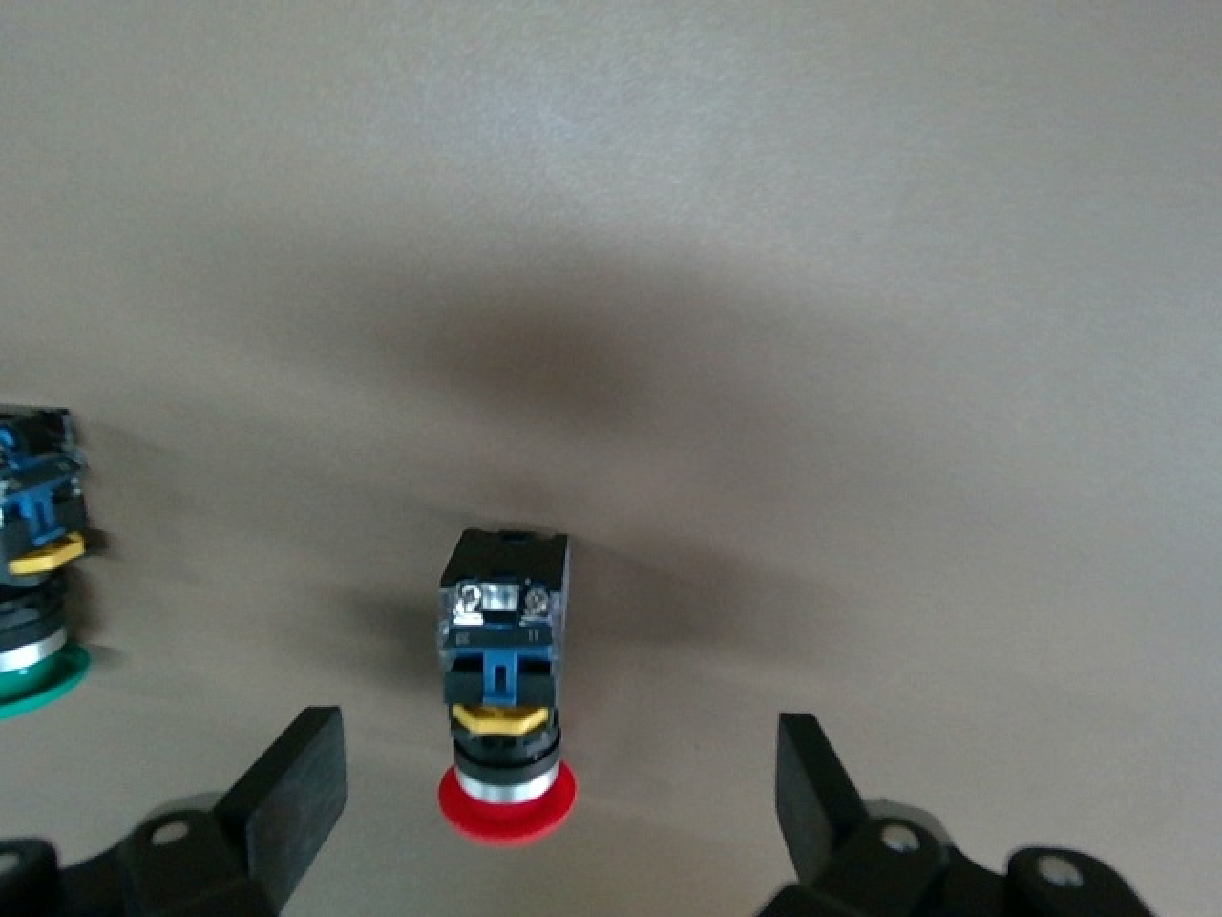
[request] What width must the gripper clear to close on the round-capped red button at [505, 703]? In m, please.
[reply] approx. 0.029 m
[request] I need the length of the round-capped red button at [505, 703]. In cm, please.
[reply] approx. 8.3 cm
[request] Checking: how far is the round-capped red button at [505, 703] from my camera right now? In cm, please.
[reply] approx. 18.1 cm
